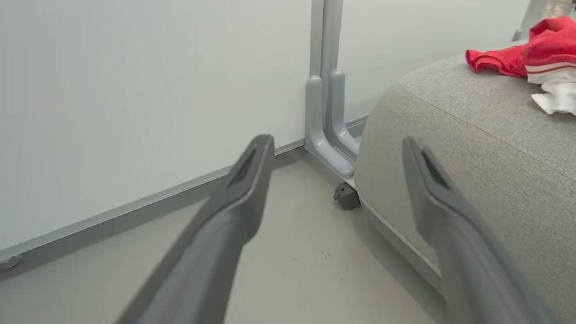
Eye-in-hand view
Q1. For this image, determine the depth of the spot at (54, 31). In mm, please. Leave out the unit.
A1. 422

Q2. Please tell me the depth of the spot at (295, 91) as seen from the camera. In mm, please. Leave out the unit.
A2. 686

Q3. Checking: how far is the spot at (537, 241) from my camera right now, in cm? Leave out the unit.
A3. 30.9

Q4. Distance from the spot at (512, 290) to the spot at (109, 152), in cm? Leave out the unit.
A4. 59.0

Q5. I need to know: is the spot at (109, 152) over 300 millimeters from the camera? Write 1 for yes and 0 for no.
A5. 1

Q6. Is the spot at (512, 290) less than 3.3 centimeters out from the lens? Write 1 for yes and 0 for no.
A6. 0

